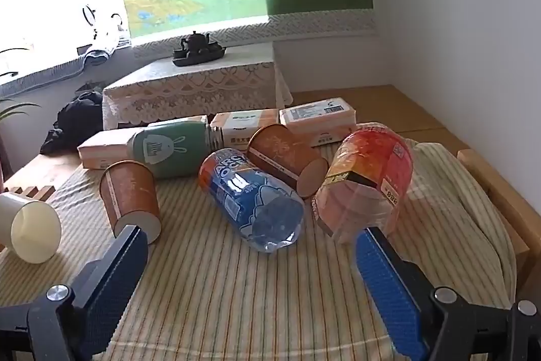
**Question:** Going left to right through the image, is the blue plastic bottle at (x=254, y=199) the first of the green flask and the blue plastic bottle at (x=254, y=199) you would count?
**Answer:** No

**Question:** To tow the blue plastic bottle at (x=254, y=199) farther from the green flask, which way should the robot drag it, left or right?
**Answer:** Right

**Question:** If they were exactly equal in size, which would fill more of the frame: the green flask or the blue plastic bottle at (x=254, y=199)?
**Answer:** The blue plastic bottle

